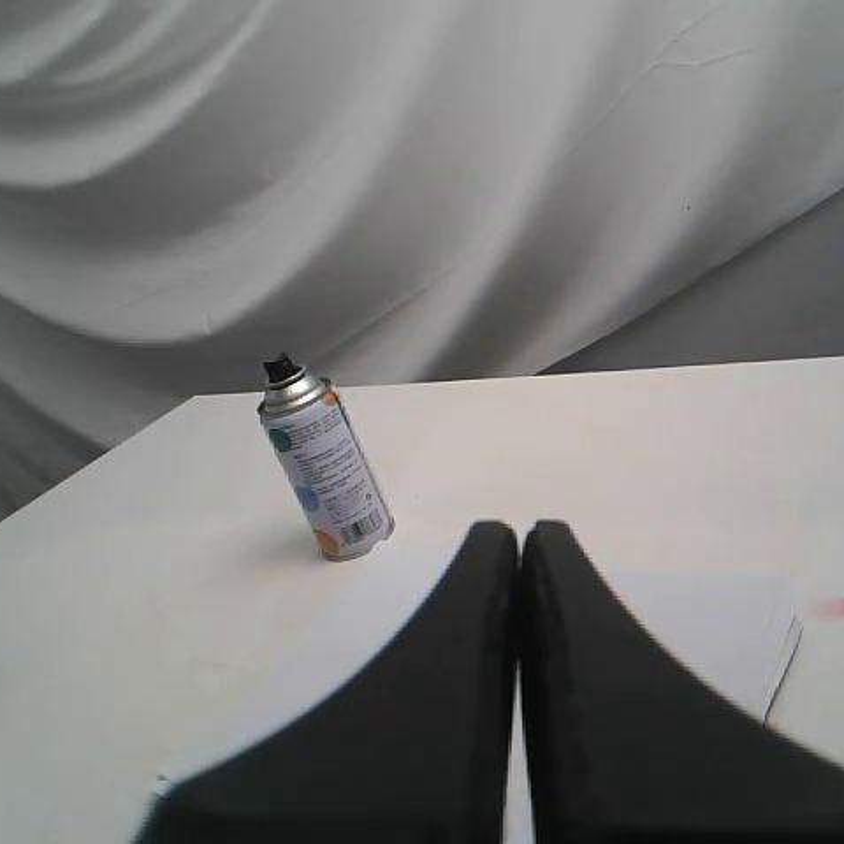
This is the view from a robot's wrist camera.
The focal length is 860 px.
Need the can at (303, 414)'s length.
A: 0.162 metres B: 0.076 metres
A
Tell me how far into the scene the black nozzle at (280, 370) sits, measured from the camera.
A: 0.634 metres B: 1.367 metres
A
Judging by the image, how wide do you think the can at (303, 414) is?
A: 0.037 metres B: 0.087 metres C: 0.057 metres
C
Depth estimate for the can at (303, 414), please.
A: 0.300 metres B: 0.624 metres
B
